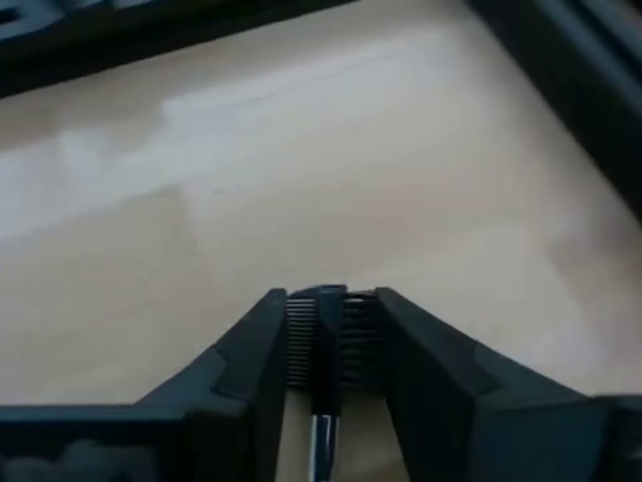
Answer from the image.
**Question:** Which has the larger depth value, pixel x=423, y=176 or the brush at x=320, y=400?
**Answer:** Pixel x=423, y=176 is farther.

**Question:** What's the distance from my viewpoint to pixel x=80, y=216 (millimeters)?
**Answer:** I'd say 120 mm.

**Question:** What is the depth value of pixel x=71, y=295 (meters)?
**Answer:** 0.112 m.

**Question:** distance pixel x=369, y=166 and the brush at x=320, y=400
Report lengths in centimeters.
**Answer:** It's about 6.8 cm.

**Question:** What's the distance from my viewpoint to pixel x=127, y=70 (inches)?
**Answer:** 5.4 in.

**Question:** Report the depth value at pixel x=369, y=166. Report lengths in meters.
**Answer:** The camera is 0.130 m from pixel x=369, y=166.

